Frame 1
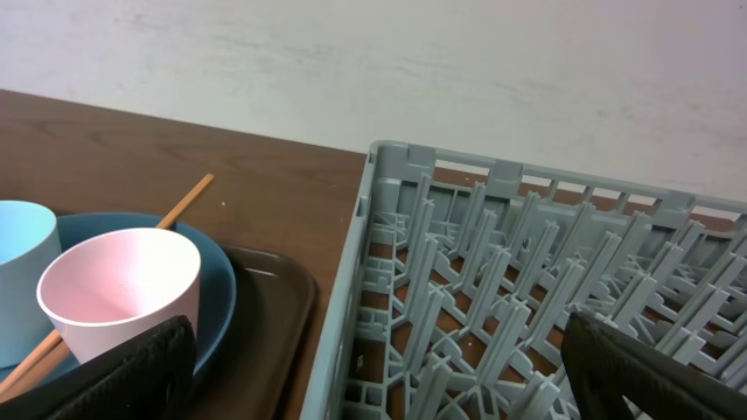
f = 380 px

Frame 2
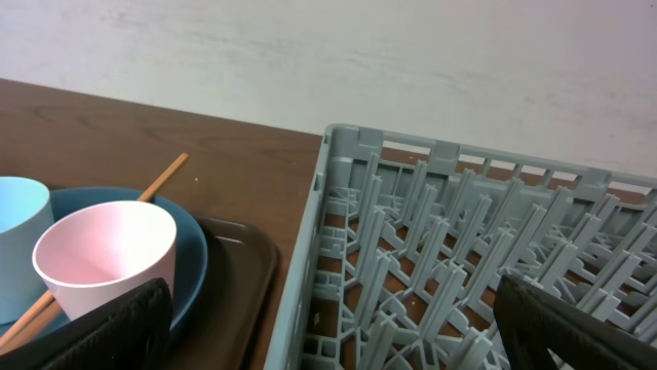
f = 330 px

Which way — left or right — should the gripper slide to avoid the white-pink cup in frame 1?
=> right
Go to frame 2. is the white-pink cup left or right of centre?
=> left
